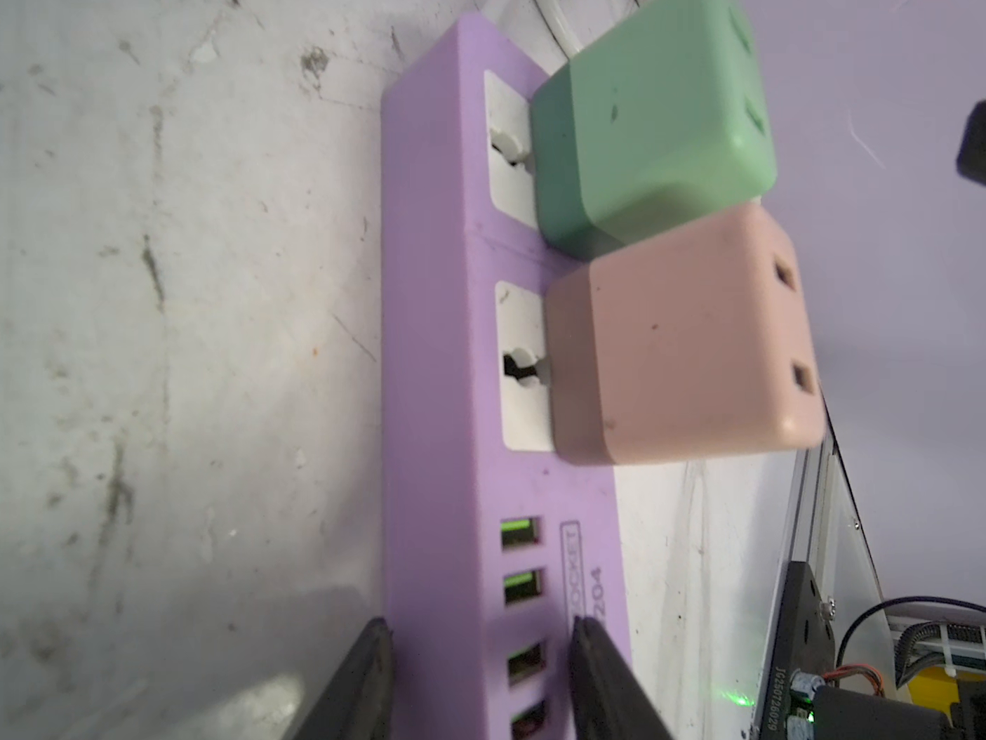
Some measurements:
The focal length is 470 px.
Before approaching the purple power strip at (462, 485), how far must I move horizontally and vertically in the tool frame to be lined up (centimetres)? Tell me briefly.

It's 0.4cm to the left and 3.0cm up.

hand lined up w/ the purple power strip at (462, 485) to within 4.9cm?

yes

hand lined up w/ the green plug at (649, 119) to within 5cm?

no

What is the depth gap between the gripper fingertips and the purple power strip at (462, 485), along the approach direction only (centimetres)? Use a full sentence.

Along where the gripper points, the separation between its tips and the purple power strip at (462, 485) is 1.1cm.

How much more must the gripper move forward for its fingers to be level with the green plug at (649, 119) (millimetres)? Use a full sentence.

Only counting the approach direction, the green plug at (649, 119) is forward of the fingertip plane by 44mm.

